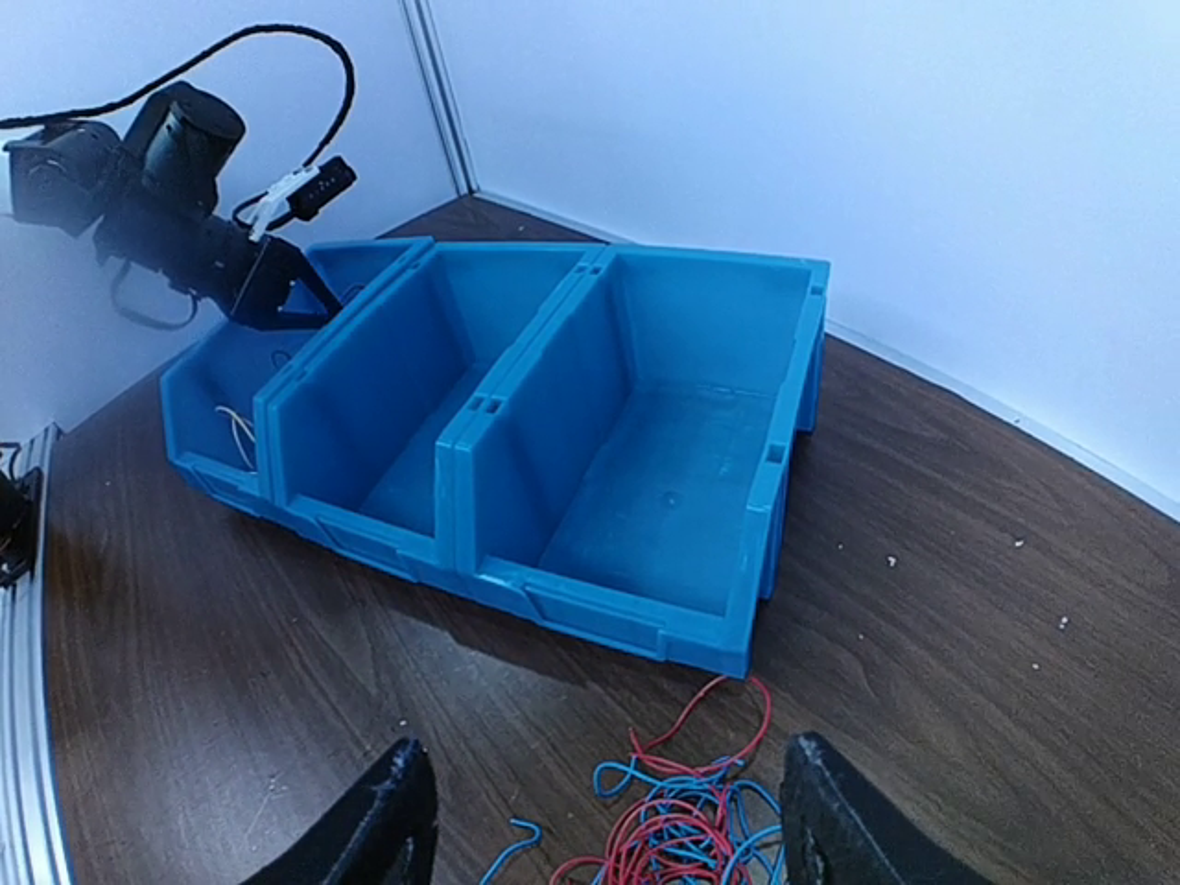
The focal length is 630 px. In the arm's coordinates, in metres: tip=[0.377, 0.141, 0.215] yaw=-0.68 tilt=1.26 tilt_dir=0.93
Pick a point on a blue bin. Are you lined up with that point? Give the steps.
Blue bin: at (620, 480)
Going straight down, the gripper lands: below the image
Error right in the image ≈ -0.015 m
Error up in the image ≈ 0.257 m
Image right, in the arm's axes = (cos(yaw), sin(yaw)) = (cos(-0.68), sin(-0.68)) = (0.778, -0.629)
Image up, in the arm's axes = (-sin(yaw), cos(yaw)) = (0.629, 0.778)
Move = error right × image right + error up × image up = -0.015 × (0.778, -0.629) + 0.257 × (0.629, 0.778) = (0.150, 0.209) m
Goal = tip + move = (0.377, 0.141) + (0.150, 0.209) = (0.527, 0.350) m
Length of the move = √(0.150² + 0.209²) = 0.257 m
Lined up (within 0.02 m)? 0.257 ≥ 0.02, so no
